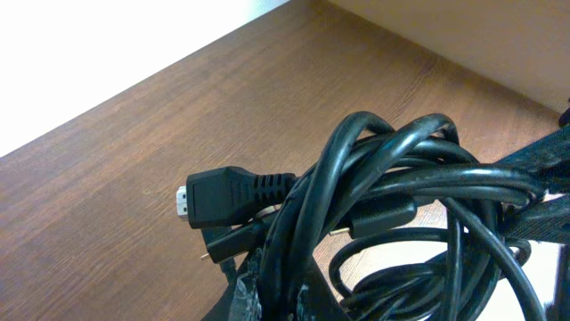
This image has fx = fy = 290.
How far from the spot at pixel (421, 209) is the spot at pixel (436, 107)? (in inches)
My estimate is 10.4 inches.
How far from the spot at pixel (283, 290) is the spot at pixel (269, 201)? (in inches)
My estimate is 2.0 inches.
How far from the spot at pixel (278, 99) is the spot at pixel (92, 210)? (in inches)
My estimate is 14.0 inches.
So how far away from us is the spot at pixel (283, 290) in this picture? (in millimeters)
It's about 81 millimeters away.
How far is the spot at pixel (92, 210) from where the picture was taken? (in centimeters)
Approximately 38.9 centimeters.
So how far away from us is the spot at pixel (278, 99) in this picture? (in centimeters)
The spot at pixel (278, 99) sits about 56.0 centimeters away.
